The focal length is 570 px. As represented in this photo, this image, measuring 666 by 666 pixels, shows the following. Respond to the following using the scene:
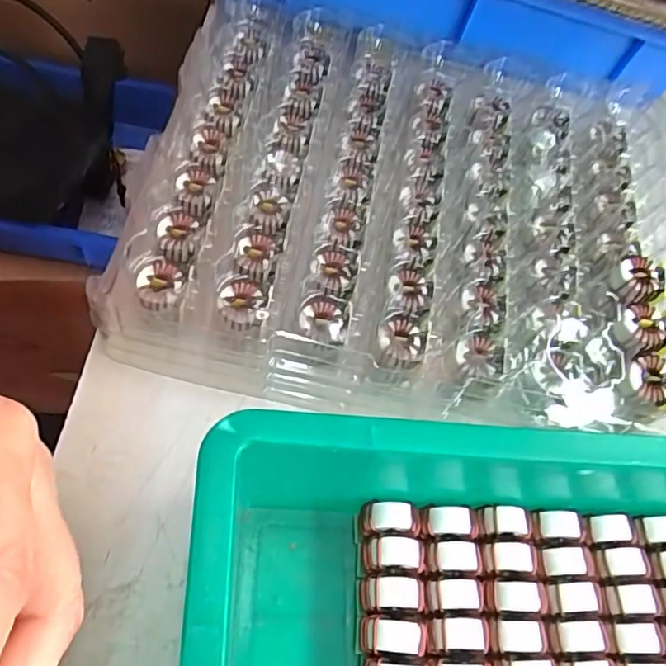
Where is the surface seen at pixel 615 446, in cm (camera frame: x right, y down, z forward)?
(10.9, 4.4, 22.0)

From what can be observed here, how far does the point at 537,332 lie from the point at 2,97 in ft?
2.091

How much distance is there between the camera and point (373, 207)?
0.326 m

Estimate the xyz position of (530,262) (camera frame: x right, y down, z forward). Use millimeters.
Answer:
(110, -39, 324)

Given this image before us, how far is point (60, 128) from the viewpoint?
628 mm

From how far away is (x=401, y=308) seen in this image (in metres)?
0.295

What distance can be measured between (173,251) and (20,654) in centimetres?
20.1

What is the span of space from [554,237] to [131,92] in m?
0.599

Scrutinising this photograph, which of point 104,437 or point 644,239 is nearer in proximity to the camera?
point 104,437

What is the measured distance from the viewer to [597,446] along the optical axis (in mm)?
219

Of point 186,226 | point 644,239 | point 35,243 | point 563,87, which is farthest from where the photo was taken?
point 35,243

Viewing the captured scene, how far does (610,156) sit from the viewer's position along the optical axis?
0.386m

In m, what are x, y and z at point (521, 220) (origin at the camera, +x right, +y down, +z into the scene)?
(0.111, -0.066, 0.342)

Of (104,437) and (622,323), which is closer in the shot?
(104,437)

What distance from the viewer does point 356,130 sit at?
1.178 feet

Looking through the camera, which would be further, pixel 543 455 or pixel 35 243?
pixel 35 243

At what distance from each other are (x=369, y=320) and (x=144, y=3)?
0.542m

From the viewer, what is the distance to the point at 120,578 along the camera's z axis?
0.237 meters

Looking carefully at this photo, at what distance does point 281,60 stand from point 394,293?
0.174 m

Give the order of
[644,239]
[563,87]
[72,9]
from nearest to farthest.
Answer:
[644,239], [563,87], [72,9]

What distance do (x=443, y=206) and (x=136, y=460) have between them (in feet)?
0.710

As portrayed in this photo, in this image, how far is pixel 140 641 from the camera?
228 mm

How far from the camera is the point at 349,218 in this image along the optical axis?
32.1cm
